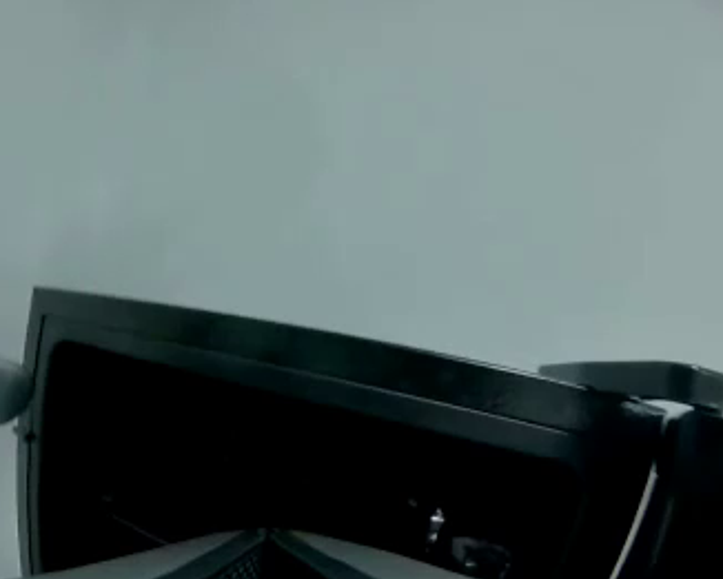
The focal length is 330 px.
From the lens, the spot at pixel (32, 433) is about 5.7 inches away.
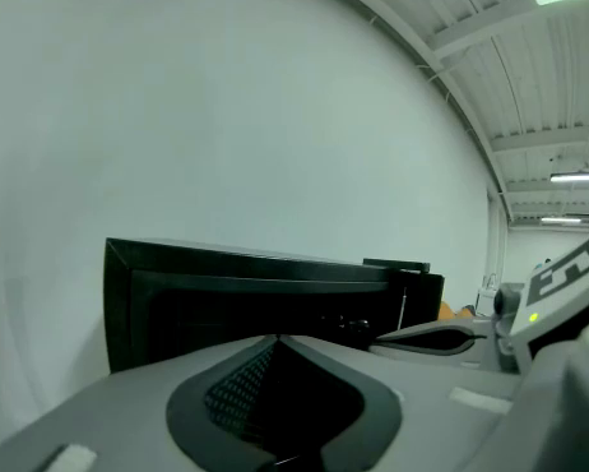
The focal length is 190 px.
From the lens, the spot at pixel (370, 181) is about 32.4 inches away.
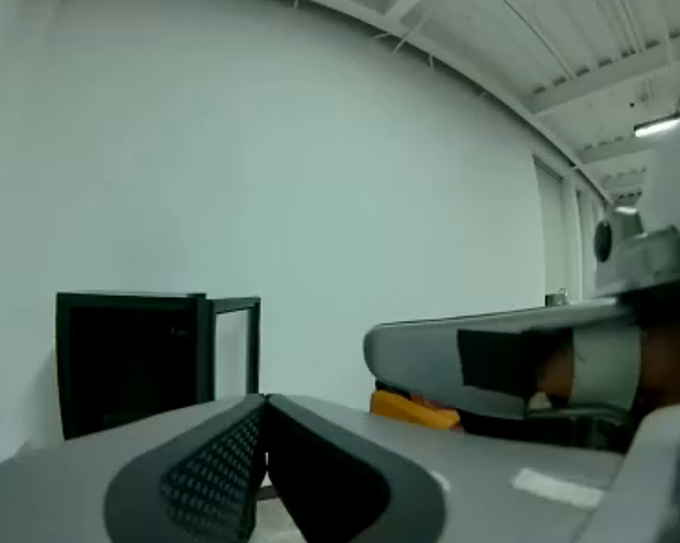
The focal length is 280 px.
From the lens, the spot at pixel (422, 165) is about 68.5 inches away.
